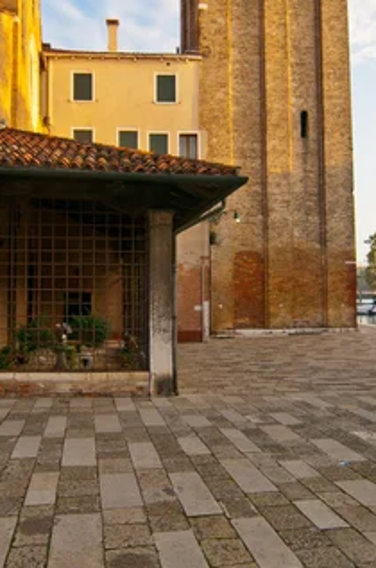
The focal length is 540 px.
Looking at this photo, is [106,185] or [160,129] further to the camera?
[160,129]

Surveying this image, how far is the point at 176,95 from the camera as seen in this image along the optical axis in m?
20.7

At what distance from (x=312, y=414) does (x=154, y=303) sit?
8.97 ft

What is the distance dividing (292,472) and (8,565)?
2.56 meters

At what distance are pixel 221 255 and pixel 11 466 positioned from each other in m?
17.8

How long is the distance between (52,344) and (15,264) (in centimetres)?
157

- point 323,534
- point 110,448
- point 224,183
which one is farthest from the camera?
point 224,183

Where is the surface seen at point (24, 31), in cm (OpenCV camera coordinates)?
(-389, -600, 1251)

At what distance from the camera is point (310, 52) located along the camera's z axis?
23.7 metres

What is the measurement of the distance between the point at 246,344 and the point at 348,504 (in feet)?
46.5

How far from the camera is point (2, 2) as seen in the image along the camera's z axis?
1139 centimetres

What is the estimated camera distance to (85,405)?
7276 mm

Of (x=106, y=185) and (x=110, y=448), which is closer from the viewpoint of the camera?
(x=110, y=448)

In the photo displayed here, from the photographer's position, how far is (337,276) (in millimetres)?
22984

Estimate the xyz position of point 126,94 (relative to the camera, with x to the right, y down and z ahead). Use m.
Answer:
(-2.37, -7.25, 20.30)

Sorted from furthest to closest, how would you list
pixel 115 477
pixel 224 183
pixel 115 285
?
pixel 115 285 > pixel 224 183 > pixel 115 477

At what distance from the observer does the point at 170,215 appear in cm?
822

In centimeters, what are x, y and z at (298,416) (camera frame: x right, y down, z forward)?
(138, 167, 686)

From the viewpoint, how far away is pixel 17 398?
764cm

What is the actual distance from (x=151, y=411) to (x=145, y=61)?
16871 mm

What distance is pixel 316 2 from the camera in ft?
77.7

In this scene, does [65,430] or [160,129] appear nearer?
[65,430]

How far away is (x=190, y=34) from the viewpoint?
2337 cm
